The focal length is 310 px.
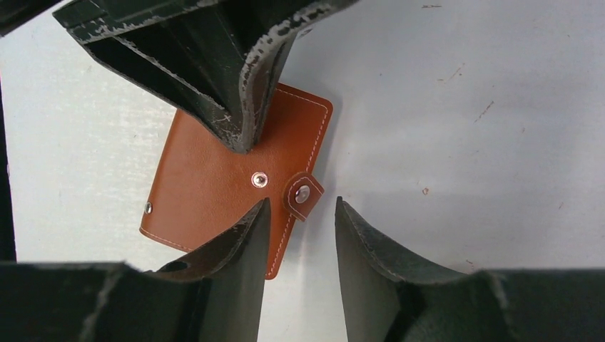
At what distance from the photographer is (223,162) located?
0.535 ft

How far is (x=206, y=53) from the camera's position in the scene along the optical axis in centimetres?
10.0

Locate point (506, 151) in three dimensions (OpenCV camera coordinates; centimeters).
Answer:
(12.2, -1.2, 18.4)

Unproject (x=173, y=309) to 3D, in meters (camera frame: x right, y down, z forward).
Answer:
(-0.019, 0.020, 0.044)

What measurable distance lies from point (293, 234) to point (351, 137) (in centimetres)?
6.8

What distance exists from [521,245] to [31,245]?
12.06 inches

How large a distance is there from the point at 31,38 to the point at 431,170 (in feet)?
0.78

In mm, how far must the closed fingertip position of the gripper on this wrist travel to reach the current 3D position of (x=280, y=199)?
20

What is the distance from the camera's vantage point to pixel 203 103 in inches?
5.05

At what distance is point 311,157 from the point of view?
0.16m

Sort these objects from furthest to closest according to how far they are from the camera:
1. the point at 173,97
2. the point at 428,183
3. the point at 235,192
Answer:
1. the point at 428,183
2. the point at 235,192
3. the point at 173,97

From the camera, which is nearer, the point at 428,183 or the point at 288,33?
the point at 288,33

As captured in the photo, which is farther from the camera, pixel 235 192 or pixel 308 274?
pixel 308 274

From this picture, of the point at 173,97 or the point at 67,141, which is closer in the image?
the point at 173,97

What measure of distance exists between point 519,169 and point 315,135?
12.8 centimetres

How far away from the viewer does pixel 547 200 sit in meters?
0.19

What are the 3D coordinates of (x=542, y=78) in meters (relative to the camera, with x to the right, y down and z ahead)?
(0.138, -0.054, 0.177)

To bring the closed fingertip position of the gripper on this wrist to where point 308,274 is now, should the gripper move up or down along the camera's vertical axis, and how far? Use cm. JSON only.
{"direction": "down", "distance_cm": 4.9}

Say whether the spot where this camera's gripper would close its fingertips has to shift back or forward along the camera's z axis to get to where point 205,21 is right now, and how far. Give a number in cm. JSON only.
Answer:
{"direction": "back", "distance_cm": 6.3}

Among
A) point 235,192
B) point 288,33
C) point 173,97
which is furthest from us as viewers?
point 235,192

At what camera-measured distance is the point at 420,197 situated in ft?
0.61

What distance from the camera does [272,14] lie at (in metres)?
0.07

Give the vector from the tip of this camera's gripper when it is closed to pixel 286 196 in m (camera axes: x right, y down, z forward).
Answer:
(-0.008, -0.004, 0.010)

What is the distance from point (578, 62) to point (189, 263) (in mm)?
229

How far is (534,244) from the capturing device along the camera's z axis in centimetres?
19.5

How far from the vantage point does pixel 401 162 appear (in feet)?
0.60
